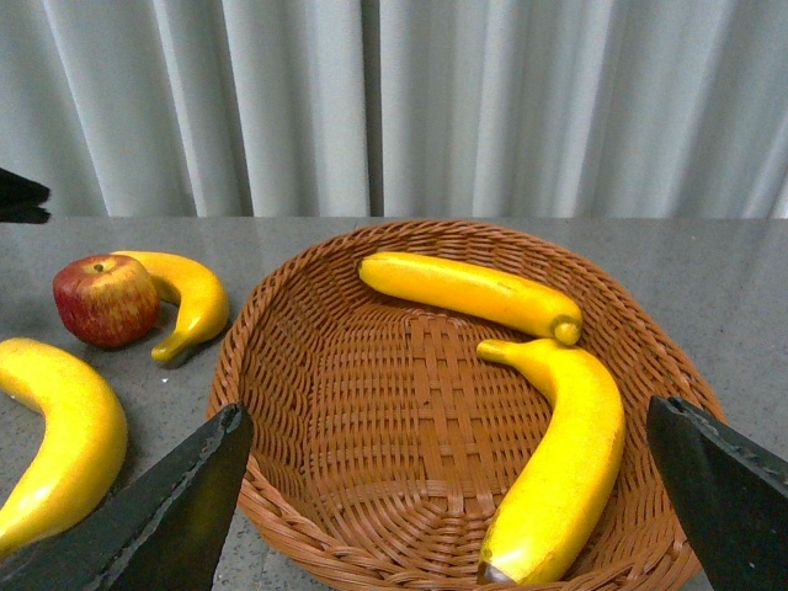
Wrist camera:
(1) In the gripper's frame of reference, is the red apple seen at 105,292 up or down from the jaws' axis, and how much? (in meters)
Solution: It's 0.107 m down.
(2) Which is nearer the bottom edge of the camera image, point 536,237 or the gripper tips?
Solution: The gripper tips are closer to the bottom edge than point 536,237.
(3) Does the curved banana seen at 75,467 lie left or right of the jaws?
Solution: The curved banana seen at 75,467? left.
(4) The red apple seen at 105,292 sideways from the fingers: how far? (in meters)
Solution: About 0.225 m left.
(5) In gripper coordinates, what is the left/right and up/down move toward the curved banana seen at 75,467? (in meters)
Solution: You'd move 0.170 m left and 0.126 m down.
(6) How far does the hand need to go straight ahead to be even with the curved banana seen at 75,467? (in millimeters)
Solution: The curved banana seen at 75,467: 95 mm.
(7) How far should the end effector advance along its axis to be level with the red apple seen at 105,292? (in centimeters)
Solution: About 24.2 cm.
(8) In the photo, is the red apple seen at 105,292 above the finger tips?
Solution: Yes.
